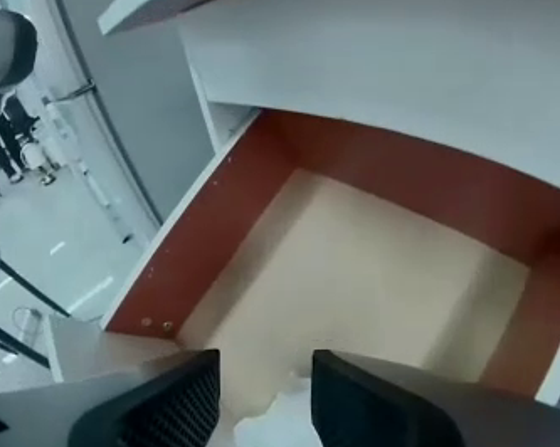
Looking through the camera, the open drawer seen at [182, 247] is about 24 cm away.
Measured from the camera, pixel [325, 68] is 12 cm away.
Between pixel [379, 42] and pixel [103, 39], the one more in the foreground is pixel [379, 42].
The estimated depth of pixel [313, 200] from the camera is 29 cm.
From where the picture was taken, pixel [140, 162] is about 50 cm away.
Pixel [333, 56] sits 11 cm from the camera.
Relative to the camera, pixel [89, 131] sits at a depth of 42 cm.
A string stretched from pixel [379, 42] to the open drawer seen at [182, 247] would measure 23 cm.
